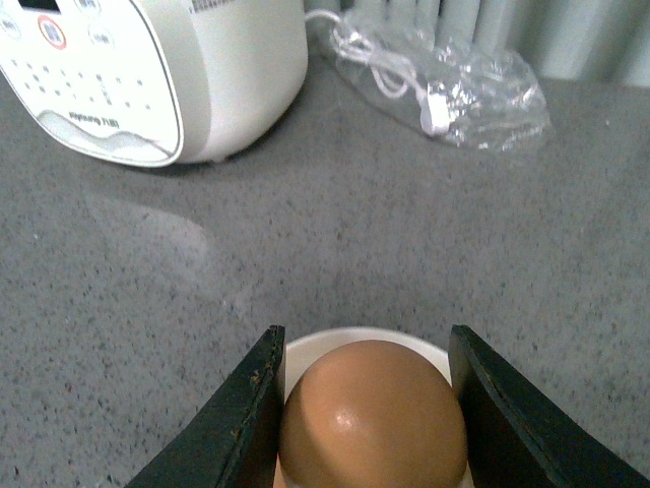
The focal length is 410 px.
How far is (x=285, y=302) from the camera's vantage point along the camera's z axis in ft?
0.792

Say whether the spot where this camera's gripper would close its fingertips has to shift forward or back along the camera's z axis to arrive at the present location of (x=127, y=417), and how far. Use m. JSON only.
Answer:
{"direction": "forward", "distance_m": 0.097}

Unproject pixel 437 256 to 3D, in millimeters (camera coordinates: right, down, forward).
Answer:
(72, 5, 264)

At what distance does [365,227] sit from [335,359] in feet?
0.665

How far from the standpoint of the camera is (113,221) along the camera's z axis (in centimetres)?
29.4

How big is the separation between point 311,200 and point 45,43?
19.6 centimetres

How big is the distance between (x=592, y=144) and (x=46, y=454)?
1.432 ft

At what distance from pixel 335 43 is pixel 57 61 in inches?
11.03

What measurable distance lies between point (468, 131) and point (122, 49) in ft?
0.852

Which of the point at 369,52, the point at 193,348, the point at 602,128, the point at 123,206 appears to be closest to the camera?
the point at 193,348

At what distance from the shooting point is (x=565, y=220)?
0.932 ft

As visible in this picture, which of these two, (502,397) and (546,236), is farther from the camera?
(546,236)

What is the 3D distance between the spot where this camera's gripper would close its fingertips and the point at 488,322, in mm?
155

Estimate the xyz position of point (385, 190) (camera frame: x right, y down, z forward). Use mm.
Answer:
(45, -45, 310)

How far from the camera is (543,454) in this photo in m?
0.062

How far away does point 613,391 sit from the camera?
0.654 ft

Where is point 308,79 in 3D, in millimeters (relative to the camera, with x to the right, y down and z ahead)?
(-20, -184, 439)

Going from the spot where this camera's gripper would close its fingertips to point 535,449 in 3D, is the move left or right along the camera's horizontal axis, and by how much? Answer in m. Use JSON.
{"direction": "right", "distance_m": 0.025}

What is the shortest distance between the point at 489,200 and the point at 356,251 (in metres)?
0.113

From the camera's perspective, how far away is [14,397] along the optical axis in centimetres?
20.6

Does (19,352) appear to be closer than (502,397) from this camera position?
No

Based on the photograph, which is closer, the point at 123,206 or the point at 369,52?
the point at 123,206

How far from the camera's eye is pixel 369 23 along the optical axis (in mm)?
413

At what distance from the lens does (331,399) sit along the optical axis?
0.079m

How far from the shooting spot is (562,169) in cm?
32.4

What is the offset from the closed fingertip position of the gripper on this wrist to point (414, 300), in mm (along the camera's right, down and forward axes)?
(45, 8, 140)

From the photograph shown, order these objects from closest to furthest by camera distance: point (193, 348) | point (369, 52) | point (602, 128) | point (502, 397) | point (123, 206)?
point (502, 397) → point (193, 348) → point (123, 206) → point (602, 128) → point (369, 52)
